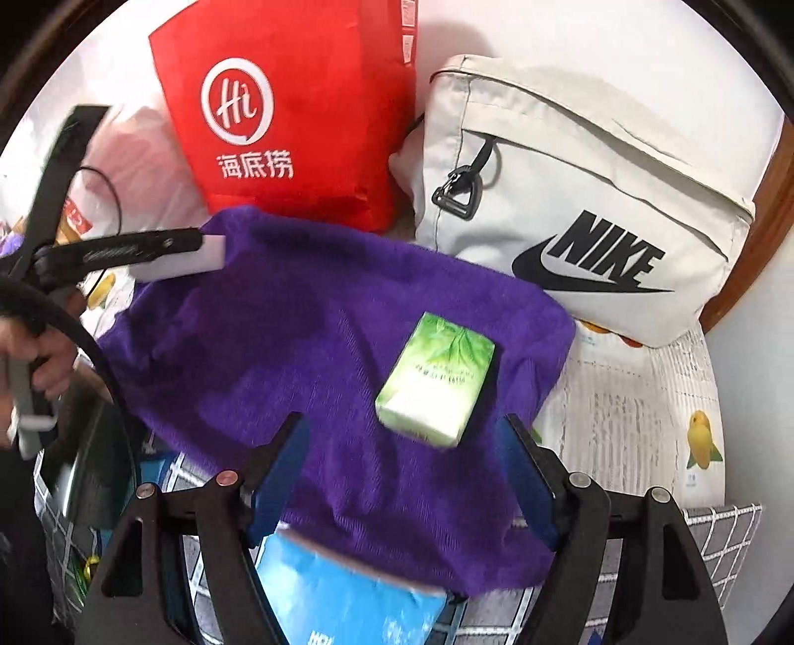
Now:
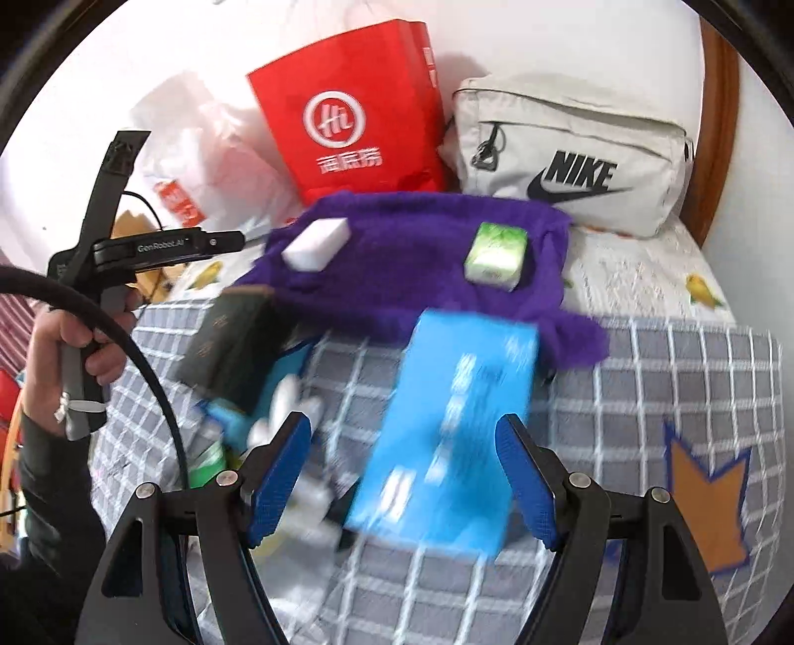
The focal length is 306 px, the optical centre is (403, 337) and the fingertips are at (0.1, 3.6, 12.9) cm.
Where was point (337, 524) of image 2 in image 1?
out of view
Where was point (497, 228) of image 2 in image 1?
[448, 333]
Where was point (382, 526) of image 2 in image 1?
out of view
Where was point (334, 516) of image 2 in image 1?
out of view
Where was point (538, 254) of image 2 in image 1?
[504, 391]
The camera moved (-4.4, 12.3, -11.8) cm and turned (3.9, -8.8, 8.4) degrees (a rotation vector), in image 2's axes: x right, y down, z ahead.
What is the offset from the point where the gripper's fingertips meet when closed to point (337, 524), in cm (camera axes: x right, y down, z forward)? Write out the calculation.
Match in image 1: out of view, so can't triangulate
Depth: about 19.1 cm
Right of the camera: about -4.9 cm
Down from the camera: about 13.7 cm
From the fingertips = (right, down, depth) - fingertips = (-4.9, 13.7, 19.1) - (0.1, 3.6, 12.9) = (-5.0, 10.1, 6.2) cm
If I closed now, would that point be between the fingertips? no
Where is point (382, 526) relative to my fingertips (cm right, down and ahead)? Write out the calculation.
Match in image 1: out of view, so can't triangulate
Depth: about 14.6 cm
Right of the camera: about -1.2 cm
Down from the camera: about 10.4 cm
From the fingertips = (right, down, depth) - fingertips = (-1.2, 10.4, 14.6) - (0.1, 3.6, 12.9) = (-1.3, 6.8, 1.7) cm
If I closed now, would that point be between the fingertips? no
